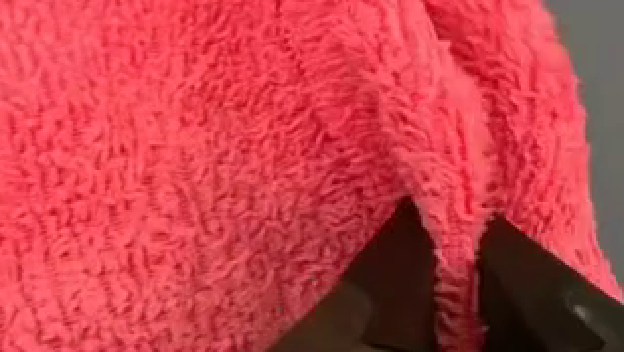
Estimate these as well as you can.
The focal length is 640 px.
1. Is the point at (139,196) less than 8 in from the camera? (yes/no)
Yes
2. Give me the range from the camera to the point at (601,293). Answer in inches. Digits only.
2.7
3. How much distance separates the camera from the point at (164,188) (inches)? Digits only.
4.5
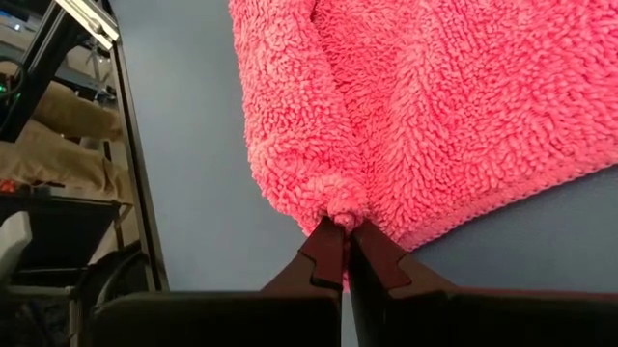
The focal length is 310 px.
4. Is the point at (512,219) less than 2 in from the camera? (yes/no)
No
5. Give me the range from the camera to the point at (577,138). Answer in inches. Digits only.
3.5
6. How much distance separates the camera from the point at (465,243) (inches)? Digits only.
4.1
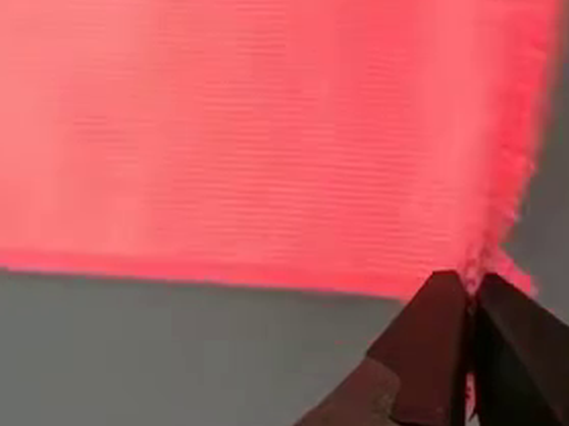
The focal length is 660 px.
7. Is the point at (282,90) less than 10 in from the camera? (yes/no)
Yes
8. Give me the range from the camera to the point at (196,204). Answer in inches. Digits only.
7.4
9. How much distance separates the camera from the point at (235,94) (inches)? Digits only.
7.1
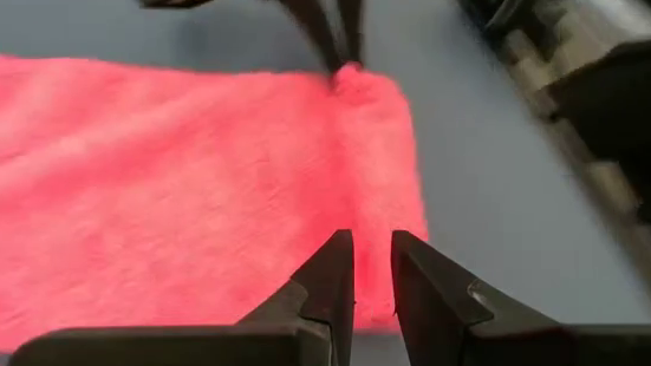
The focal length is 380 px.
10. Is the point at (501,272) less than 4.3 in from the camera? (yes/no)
No
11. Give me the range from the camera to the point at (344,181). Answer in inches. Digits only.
7.9
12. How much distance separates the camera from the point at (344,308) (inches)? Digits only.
2.8
